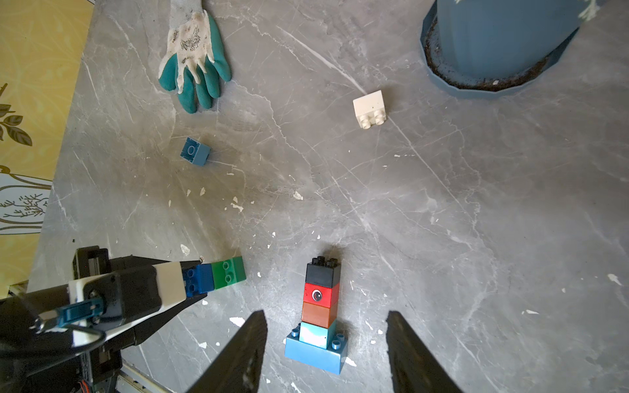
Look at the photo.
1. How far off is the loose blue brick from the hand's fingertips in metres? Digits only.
0.335
